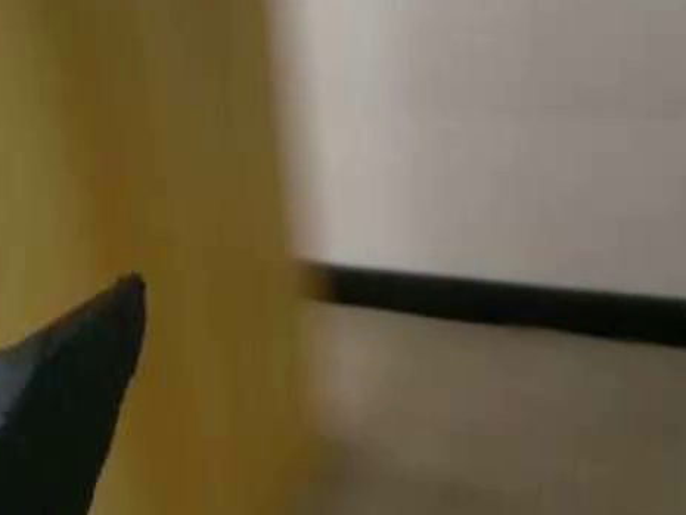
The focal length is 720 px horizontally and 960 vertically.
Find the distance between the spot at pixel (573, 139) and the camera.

Estimated at 0.938 meters.

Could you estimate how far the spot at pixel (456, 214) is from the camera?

1.038 meters from the camera.

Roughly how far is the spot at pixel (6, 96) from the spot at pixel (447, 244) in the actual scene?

Best guess: 0.687 meters.

